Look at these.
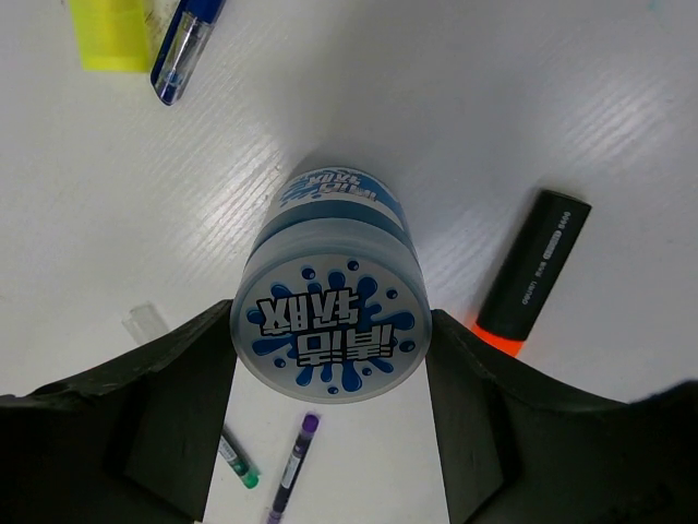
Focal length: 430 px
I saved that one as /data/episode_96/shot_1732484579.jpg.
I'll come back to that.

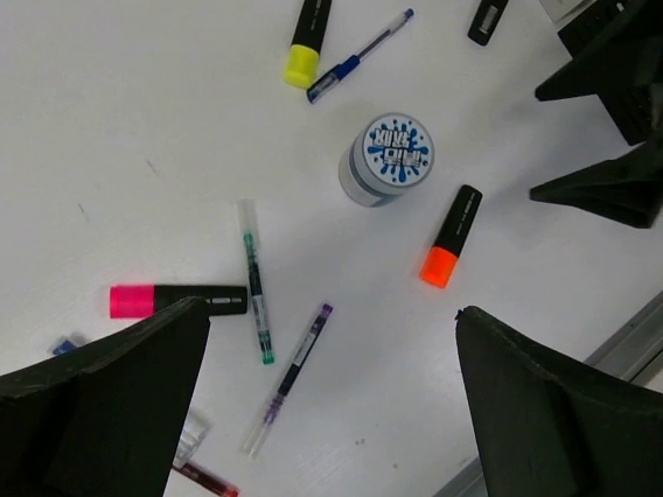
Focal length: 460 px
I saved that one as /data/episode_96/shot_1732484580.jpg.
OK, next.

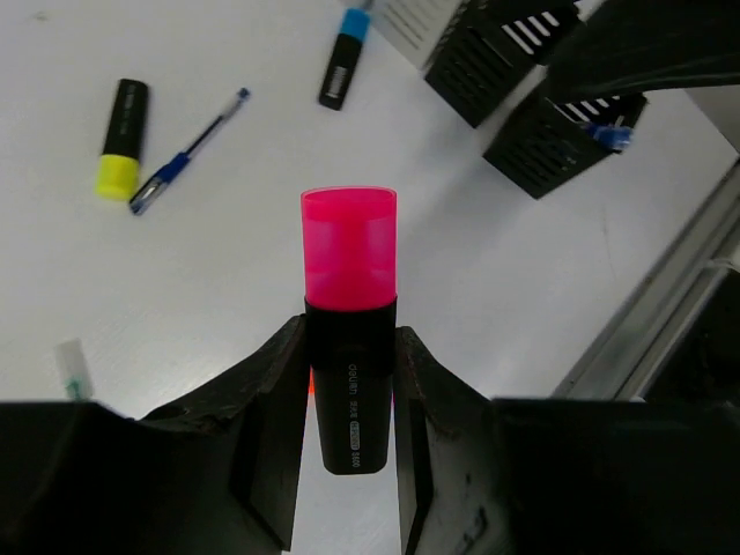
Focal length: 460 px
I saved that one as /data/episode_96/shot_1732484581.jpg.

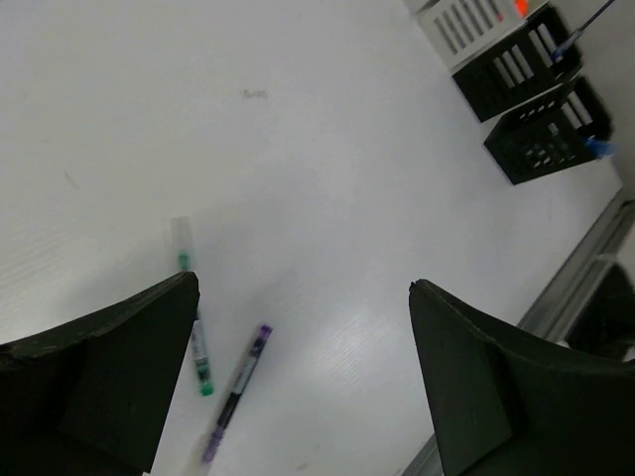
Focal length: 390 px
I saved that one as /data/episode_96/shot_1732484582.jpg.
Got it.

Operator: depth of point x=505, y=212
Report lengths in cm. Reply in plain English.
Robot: 51cm or so.
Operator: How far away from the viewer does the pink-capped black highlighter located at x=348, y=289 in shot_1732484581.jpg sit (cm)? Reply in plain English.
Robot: About 13cm from the camera.
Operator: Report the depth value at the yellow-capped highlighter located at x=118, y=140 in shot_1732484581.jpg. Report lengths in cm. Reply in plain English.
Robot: About 36cm from the camera.
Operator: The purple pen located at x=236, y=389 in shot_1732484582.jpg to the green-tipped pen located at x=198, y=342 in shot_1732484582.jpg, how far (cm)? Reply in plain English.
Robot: About 5cm apart.
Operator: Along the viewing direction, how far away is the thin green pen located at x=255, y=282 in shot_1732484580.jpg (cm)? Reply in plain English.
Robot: Depth: 39cm.
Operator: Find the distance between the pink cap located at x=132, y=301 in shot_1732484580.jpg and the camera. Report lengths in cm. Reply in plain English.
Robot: Roughly 36cm.
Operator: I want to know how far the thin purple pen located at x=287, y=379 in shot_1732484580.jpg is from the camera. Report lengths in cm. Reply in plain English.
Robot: It's roughly 39cm from the lens.
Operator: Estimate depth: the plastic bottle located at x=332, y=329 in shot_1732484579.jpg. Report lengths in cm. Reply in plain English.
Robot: Roughly 13cm from the viewpoint.
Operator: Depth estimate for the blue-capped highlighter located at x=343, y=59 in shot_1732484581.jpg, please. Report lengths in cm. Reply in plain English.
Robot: Approximately 43cm.
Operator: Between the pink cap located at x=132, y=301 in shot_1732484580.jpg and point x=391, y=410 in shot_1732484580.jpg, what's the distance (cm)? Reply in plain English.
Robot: Somewhere around 24cm.
